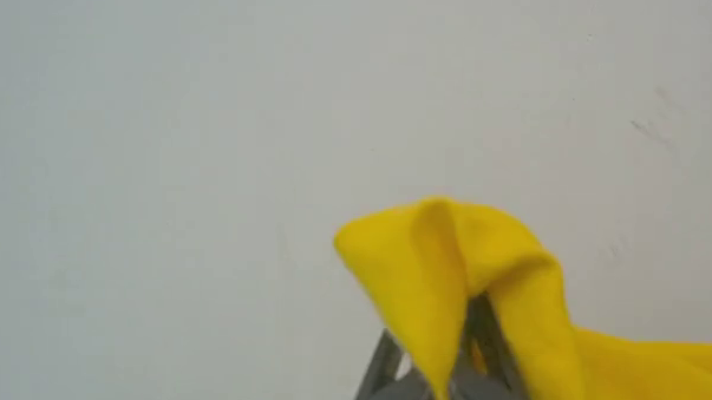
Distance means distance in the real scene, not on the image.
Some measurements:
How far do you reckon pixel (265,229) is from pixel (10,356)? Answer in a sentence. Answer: It's about 20.1 centimetres.
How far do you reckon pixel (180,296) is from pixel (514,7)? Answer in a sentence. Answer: It's about 31.5 centimetres.
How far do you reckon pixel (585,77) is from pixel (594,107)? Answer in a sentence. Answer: It's about 2.5 centimetres.
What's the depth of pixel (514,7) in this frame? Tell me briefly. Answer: Depth: 39.6 centimetres.
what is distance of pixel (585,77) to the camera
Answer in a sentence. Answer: The depth is 41.3 centimetres.
